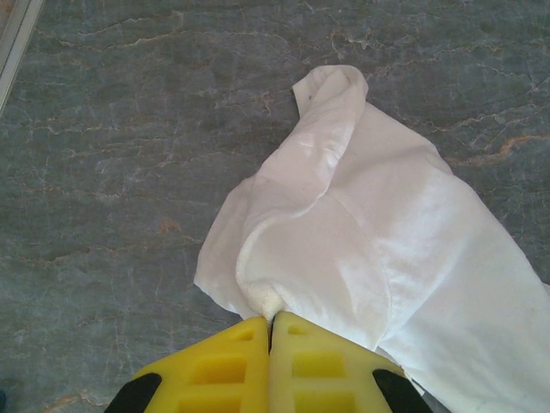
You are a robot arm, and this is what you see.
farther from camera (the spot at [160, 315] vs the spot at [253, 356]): spot at [160, 315]
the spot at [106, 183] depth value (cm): 29.3
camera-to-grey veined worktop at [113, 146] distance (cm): 29.7
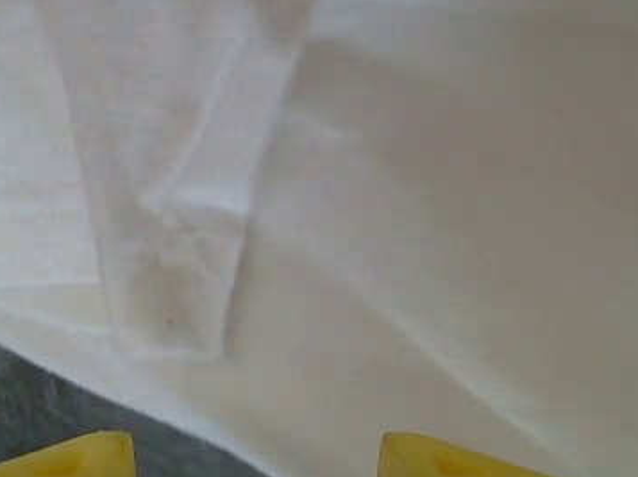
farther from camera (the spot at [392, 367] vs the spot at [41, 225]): spot at [41, 225]
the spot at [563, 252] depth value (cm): 10.9
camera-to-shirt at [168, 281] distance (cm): 14.3
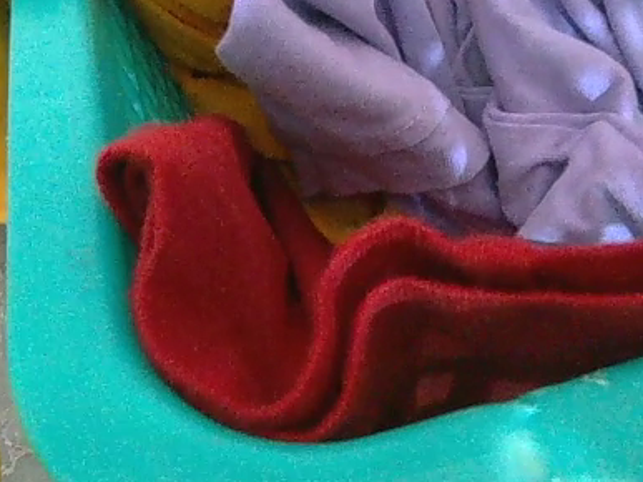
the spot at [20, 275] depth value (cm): 8.3
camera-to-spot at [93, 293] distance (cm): 8.1
